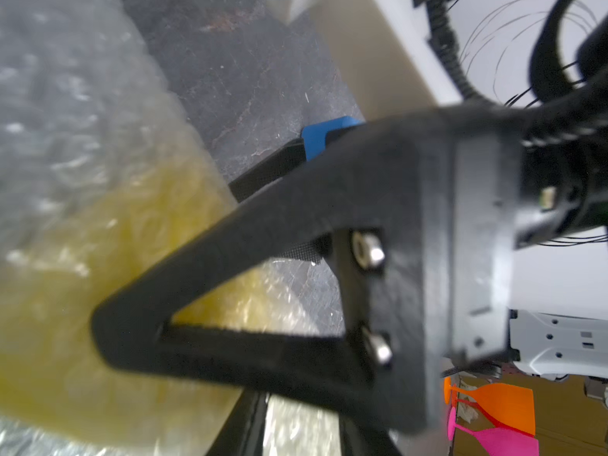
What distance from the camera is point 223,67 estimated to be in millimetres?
180

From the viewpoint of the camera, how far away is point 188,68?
16.0 cm

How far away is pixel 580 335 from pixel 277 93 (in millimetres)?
409

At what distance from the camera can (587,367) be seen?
0.282 metres

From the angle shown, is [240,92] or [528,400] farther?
[528,400]

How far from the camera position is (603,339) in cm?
28.3

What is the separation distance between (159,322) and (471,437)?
864 mm

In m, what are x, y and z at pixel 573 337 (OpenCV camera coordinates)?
(0.309, 0.117, 0.300)

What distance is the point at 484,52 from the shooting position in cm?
47.0

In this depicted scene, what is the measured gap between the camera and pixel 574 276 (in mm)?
522

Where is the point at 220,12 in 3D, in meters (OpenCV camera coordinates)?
(-0.058, -0.141, 0.181)

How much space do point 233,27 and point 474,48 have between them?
1.603ft

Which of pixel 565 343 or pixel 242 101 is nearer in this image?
pixel 242 101

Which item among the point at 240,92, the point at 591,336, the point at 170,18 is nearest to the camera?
the point at 170,18

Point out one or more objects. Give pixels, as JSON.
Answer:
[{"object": "wrapped goblet", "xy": [52, 295]}]

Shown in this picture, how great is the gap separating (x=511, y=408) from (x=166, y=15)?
0.850 meters

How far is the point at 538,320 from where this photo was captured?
0.330 metres

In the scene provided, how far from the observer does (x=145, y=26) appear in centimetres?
14.1
